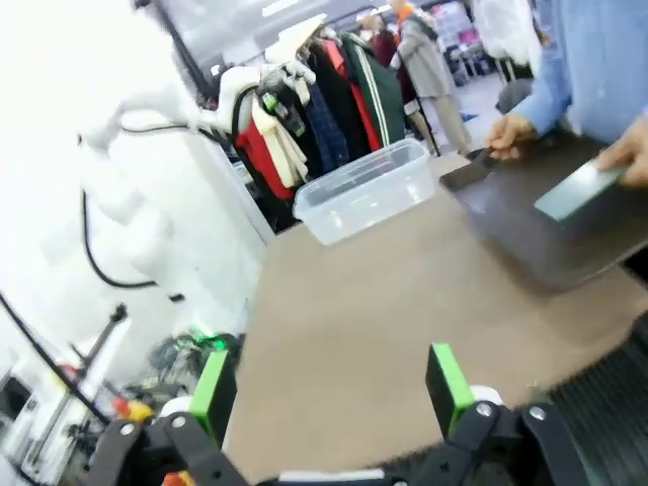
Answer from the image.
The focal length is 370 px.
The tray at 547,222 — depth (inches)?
Around 17.3 inches.
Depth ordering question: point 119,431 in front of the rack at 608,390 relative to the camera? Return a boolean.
True
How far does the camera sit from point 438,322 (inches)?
Around 18.5 inches.
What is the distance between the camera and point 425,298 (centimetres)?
Around 52.3 centimetres.
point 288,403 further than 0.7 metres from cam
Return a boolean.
False
